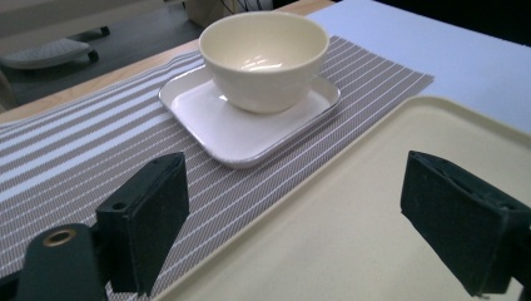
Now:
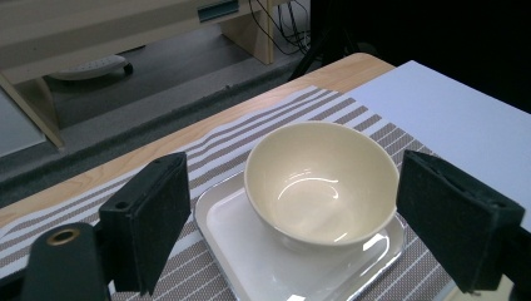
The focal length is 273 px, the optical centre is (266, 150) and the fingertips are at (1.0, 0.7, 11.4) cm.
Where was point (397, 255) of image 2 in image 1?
[332, 107]
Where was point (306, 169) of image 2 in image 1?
[256, 58]
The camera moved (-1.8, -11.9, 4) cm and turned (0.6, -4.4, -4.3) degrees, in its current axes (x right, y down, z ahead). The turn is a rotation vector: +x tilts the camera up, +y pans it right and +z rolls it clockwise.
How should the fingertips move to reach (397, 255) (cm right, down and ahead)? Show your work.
Same point in image 1: (332, 107)
Lens distortion: small
Corrected for the turn = (332, 107) rotated by (-0.6, 4.4, 4.3) degrees = (358, 115)
Parallax in y = 115 − 255 = -140 px
Pixels from centre = 115 − 150 = -35 px
Depth = (focal length × move down − pixels from centre × move ahead) / parallax = (273 × (-11.9) − (-35) × 4) / (-140) = (-3248.7 − (-140)) / (-140) = -3108.7 / (-140) = 22.2 cm
Right of the camera ≈ 10.8 cm
Down from the camera ≈ 8.6 cm
From the fingertips = (right, down, depth) − fingertips = (10.8, 8.6, 22.2) − (1.0, 0.7, 11.4) = (9.8, 7.9, 10.8) cm
Between the fingers? no
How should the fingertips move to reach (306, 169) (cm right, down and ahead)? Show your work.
Same point in image 1: (256, 58)
Lens distortion: small
Corrected for the turn = (256, 58) rotated by (-0.6, 4.4, 4.3) degrees = (284, 61)
Parallax in y = 61 − 169 = -108 px
Pixels from centre = 61 − 150 = -89 px
Depth = (focal length × move down − pixels from centre × move ahead) / parallax = (273 × (-11.9) − (-89) × 4) / (-108) = (-3248.7 − (-356)) / (-108) = -2892.7 / (-108) = 26.8 cm
Right of the camera = (x − centre x) × depth / focal length = (306 − 266) × 26.8 / 273 = 3.9 cm
Down from the camera = (y − centre y) × depth / focal length = (169 − 150) × 26.8 / 273 = 1.9 cm
From the fingertips = (right, down, depth) − fingertips = (3.9, 1.9, 26.8) − (1.0, 0.7, 11.4) = (2.9, 1.2, 15.4) cm
Between the fingers? no
